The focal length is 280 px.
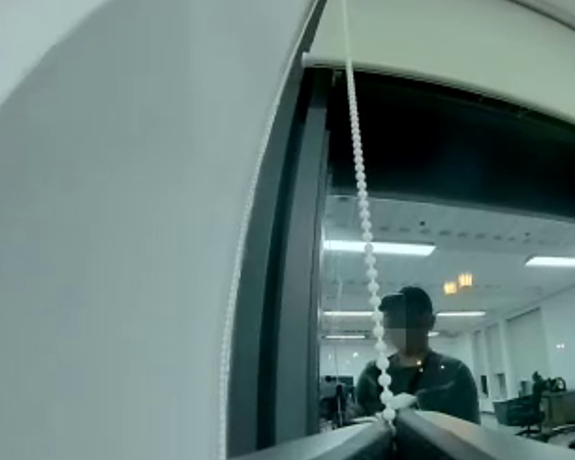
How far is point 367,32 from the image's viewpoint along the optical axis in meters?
0.459

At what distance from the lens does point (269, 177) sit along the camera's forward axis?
346 mm

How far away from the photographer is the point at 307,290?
309mm

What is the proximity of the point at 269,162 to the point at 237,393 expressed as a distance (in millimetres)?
254

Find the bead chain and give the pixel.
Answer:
[367,230]

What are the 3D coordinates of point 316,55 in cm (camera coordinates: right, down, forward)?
(3.1, -28.0, 43.5)

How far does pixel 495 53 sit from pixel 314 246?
54.4 cm

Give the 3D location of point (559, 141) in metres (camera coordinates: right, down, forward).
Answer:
(0.575, -0.234, 0.440)

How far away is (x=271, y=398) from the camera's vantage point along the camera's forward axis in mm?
255

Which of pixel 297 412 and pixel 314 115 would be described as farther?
pixel 314 115

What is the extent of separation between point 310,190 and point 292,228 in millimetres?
60

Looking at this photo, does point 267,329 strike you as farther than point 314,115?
No

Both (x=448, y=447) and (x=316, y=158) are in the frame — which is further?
(x=316, y=158)

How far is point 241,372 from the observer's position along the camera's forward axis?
244 mm

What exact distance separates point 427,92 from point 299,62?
23.3 centimetres

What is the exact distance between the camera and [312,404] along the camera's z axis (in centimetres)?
25.4

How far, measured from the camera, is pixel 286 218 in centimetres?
35.9

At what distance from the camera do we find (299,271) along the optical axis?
1.052ft
